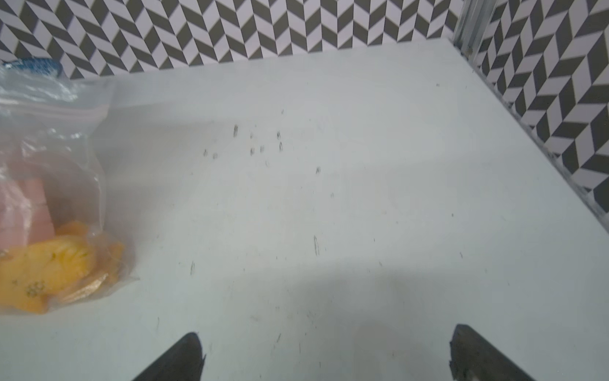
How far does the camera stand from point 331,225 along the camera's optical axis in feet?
0.662

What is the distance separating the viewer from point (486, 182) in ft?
0.726

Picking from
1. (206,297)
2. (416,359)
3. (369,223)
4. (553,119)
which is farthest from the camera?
(553,119)

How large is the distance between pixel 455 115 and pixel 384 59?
6.03 inches

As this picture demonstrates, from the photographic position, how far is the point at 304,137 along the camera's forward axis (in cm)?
27.7

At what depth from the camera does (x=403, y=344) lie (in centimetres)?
14.4

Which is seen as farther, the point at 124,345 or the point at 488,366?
the point at 124,345

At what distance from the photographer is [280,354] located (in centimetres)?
14.6

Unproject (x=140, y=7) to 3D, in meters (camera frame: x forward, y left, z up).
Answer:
(0.393, 0.247, 0.257)

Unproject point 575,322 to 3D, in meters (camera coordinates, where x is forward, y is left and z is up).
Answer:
(0.145, -0.170, -0.078)

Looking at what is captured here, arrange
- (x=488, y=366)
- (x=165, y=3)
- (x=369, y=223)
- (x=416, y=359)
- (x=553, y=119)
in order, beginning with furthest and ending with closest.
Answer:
(x=165, y=3), (x=553, y=119), (x=369, y=223), (x=416, y=359), (x=488, y=366)

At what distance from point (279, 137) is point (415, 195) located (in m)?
0.153

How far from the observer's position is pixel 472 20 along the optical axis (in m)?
0.410

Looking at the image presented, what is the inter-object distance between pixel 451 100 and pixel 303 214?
241 mm

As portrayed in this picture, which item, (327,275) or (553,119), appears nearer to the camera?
(327,275)

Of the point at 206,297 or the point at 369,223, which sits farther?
the point at 369,223

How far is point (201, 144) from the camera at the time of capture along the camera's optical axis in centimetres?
28.3

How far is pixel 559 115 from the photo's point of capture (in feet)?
0.923

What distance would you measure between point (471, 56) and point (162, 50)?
20.13 inches

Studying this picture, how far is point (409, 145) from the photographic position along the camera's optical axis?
0.257 metres

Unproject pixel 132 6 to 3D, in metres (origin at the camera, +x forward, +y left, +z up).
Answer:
(0.391, 0.257, 0.257)

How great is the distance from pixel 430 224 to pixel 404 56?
0.953ft

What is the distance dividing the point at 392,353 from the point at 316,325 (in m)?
0.048
